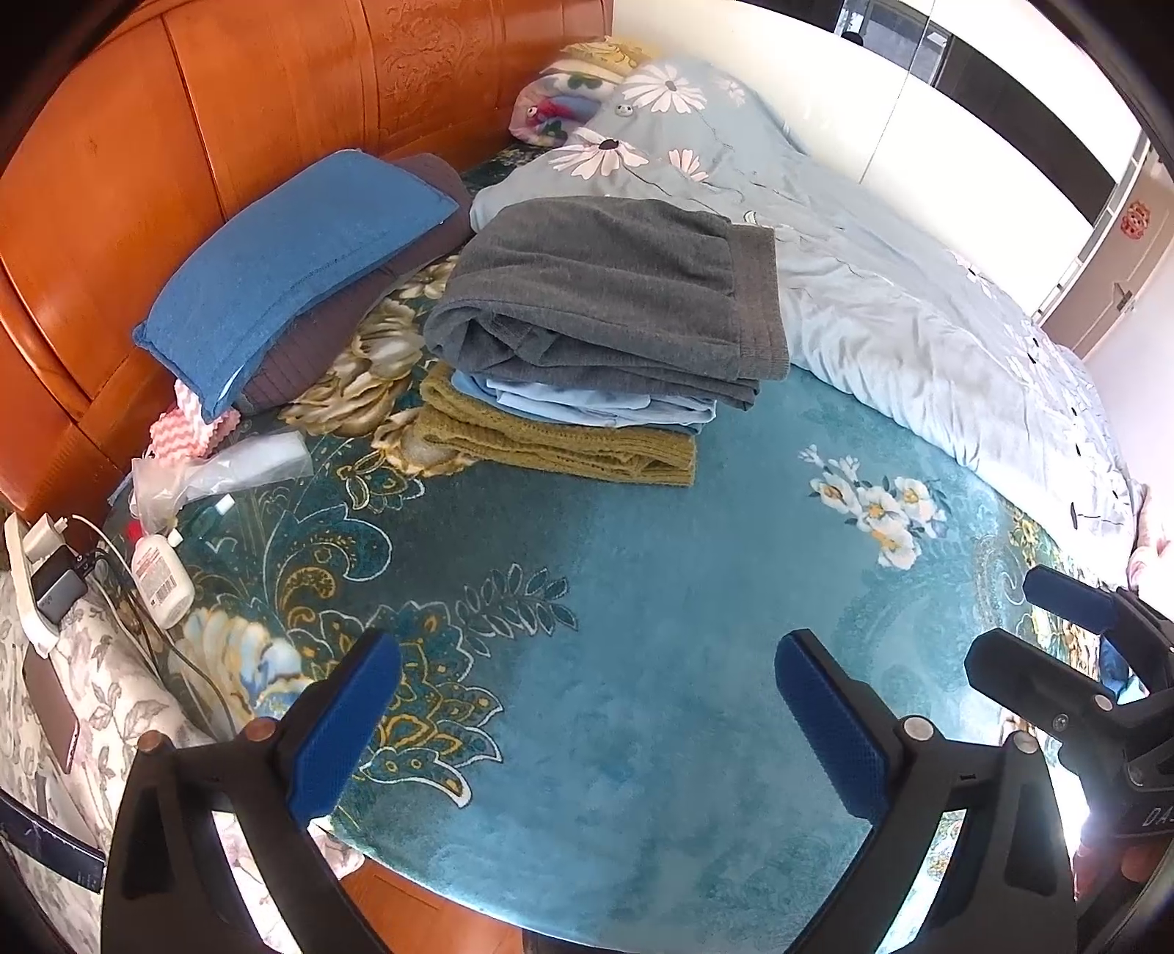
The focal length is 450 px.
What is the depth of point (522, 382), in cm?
35.2
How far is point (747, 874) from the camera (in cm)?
26.0
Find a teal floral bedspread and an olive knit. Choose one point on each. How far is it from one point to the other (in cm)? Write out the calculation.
Teal floral bedspread: at (624, 661), depth ≈ 34.4 cm
Olive knit: at (558, 441), depth ≈ 39.0 cm
Difference across the image ≈ 18.8 cm
Depth difference = 39.0 - 34.4 = 4.6 cm
Straight-line distance = √(difference across the image² + depth difference²) = √(18.8² + 4.6²) = 19.4 cm
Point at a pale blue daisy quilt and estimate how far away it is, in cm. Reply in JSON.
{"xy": [881, 294], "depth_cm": 59.1}
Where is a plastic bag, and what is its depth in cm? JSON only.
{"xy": [221, 470], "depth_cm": 33.0}
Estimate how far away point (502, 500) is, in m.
0.400
